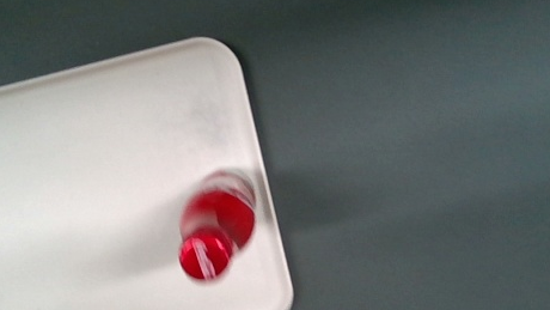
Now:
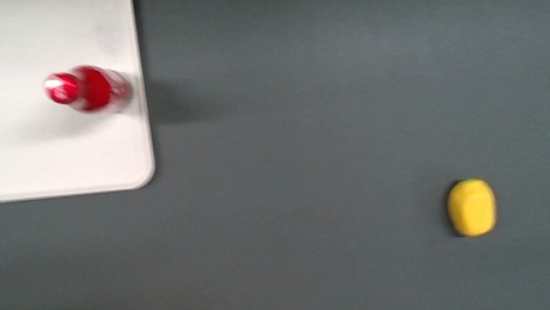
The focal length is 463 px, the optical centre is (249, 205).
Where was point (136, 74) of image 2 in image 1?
[257, 169]
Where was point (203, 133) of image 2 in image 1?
[356, 235]
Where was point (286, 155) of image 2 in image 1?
[475, 248]
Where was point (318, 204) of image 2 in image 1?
[525, 308]
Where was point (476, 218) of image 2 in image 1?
out of view
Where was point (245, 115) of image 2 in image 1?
[413, 202]
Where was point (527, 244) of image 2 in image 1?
out of view
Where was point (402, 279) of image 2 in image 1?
out of view
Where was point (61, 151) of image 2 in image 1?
[161, 286]
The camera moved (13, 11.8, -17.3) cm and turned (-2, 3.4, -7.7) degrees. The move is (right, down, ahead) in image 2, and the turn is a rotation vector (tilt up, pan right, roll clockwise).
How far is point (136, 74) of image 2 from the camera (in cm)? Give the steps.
In image 1: (257, 169)
Lens distortion: small
With the camera's turn undone = (257, 169) rotated by (2, -3.4, 7.7) degrees = (235, 152)
Shift in x = 235 - 136 = 99 px
Pixels from centre = 235 - 249 = -14 px
Depth = (focal length * move right - pixels from centre * move ahead) / shift = (463 * 13 - (-14) * (-17.3)) / 99 = (6019 - 242.2) / 99 = 5776.8 / 99 = 58.4 cm
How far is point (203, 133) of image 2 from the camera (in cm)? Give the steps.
In image 1: (356, 235)
Lens distortion: small
With the camera's turn undone = (356, 235) rotated by (2, -3.4, 7.7) degrees = (323, 231)
Shift in x = 323 - 203 = 120 px
Pixels from centre = 323 - 249 = 74 px
Depth = (focal length * move right - pixels from centre * move ahead) / shift = (463 * 13 - 74 * (-17.3)) / 120 = (6019 - (-1280.2)) / 120 = 7299.2 / 120 = 60.8 cm
